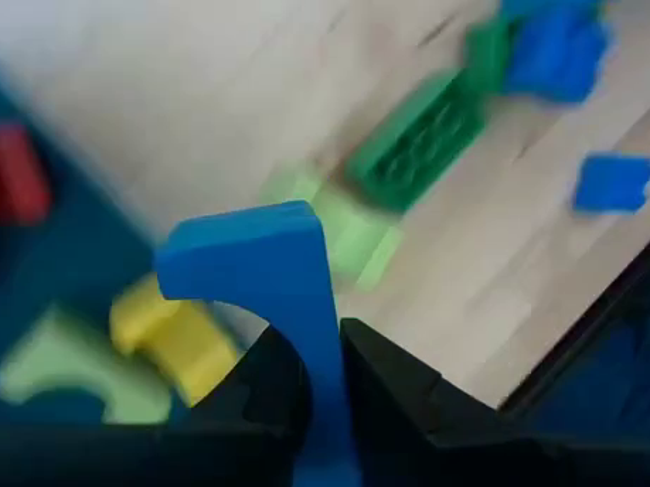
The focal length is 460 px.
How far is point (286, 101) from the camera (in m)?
0.201
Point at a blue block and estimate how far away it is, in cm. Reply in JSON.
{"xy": [616, 176], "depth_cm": 26.0}
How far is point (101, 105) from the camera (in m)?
0.177
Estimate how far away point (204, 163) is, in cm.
19.7
